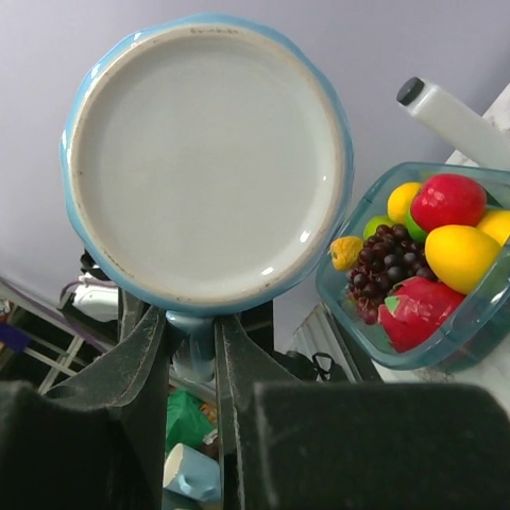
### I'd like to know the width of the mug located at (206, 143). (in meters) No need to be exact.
0.08 m

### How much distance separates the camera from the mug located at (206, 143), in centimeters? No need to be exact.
11 cm

